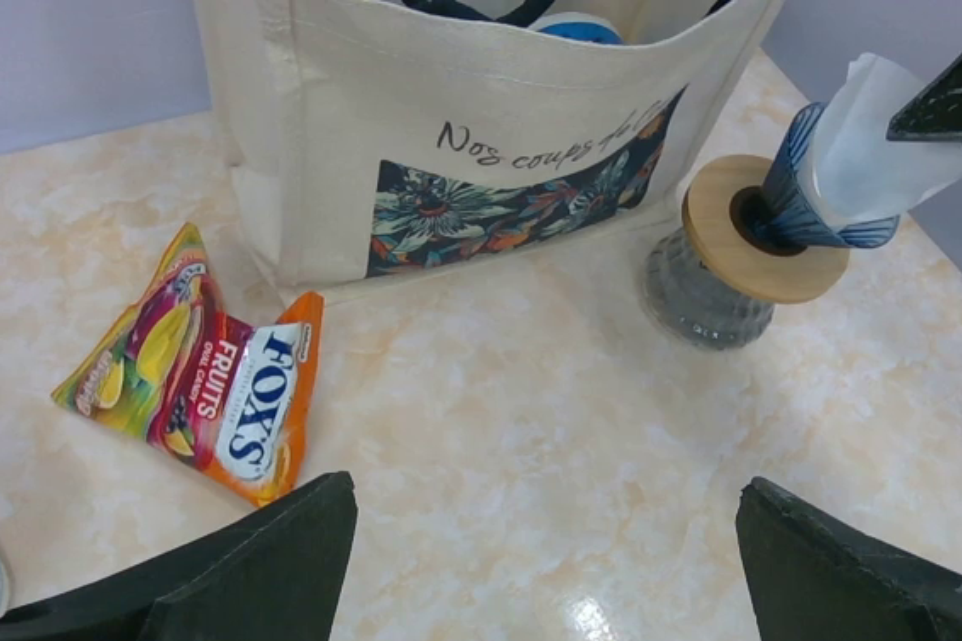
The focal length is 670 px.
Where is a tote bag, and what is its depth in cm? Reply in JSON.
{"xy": [463, 138], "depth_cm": 33.3}
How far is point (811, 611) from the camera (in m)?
0.107
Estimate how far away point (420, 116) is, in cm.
32.1
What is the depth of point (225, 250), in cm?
46.9
